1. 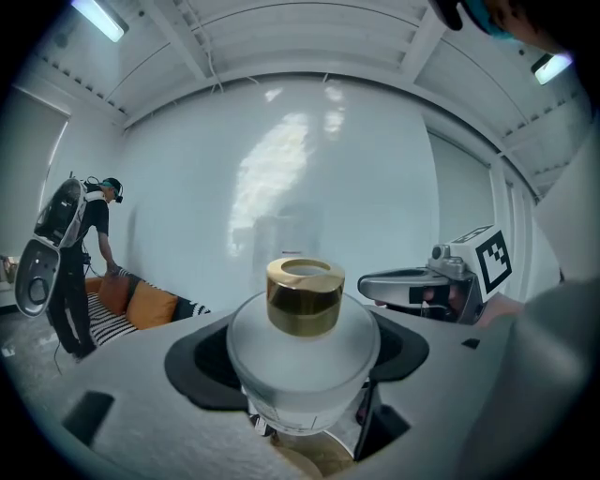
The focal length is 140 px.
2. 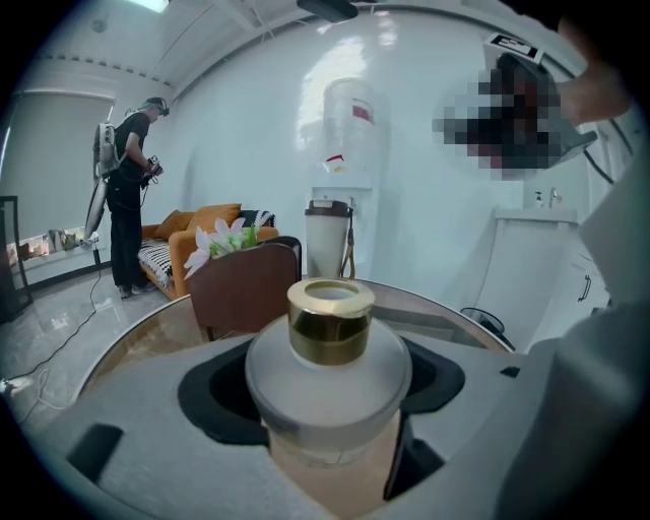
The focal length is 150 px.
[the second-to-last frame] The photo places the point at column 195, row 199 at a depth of 941 millimetres.
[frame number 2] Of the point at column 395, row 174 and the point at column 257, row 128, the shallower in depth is the point at column 395, row 174.
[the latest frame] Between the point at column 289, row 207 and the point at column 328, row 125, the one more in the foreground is the point at column 328, row 125.
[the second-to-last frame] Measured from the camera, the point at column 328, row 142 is 890 millimetres away.
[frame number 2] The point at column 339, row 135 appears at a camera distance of 567 millimetres.
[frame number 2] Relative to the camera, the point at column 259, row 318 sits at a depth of 193 millimetres.
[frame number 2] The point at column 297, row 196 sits 975 millimetres from the camera.
